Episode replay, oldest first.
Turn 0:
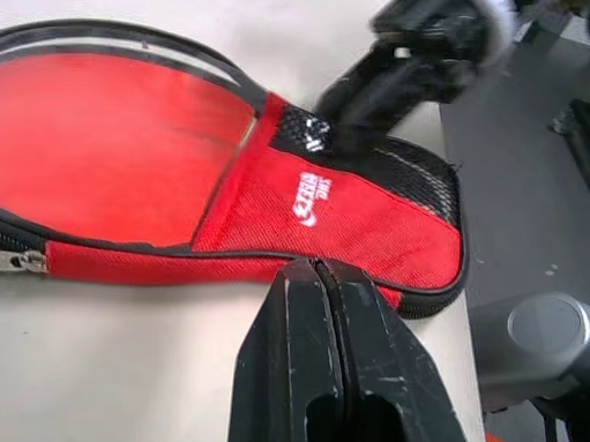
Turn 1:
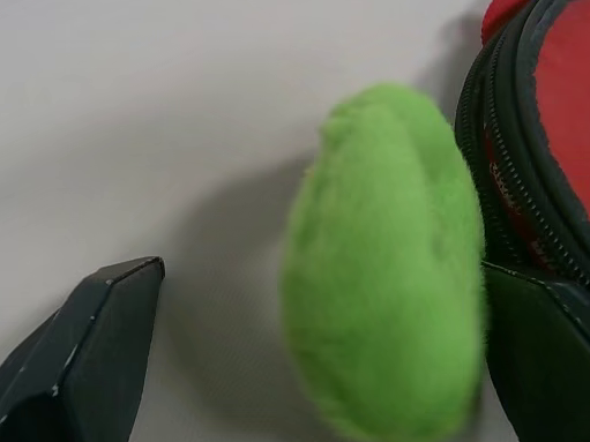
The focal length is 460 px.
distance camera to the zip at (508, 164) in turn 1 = 3.8 inches
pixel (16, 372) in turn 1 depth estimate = 2.3 inches
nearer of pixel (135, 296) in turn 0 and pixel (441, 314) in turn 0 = Pixel (135, 296) in turn 0
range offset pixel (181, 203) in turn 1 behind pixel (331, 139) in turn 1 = 1.5 inches
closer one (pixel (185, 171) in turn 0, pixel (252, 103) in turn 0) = Pixel (185, 171) in turn 0
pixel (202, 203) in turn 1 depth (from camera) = 4.3 inches
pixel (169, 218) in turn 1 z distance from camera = 4.2 inches
